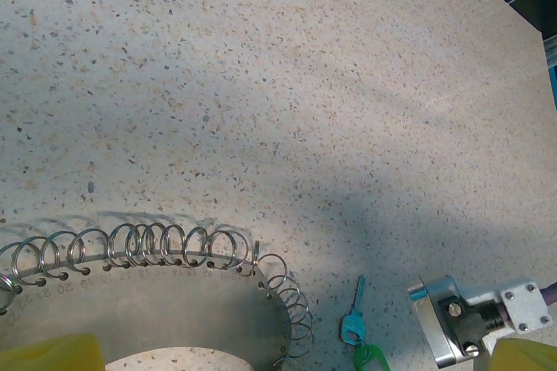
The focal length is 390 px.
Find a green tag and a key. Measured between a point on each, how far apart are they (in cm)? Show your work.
Green tag: pixel (371, 364), depth ≈ 28.8 cm
Key: pixel (353, 328), depth ≈ 29.0 cm
Difference in the image plane ≈ 3.0 cm
Depth difference = 29.0 − 28.8 = 0.2 cm
Distance = √(difference in the image plane² + depth difference²) = √(3.0² + 0.2²) = 3.0 cm
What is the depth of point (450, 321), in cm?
17.5
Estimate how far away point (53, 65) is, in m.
0.206
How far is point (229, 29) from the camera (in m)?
0.280
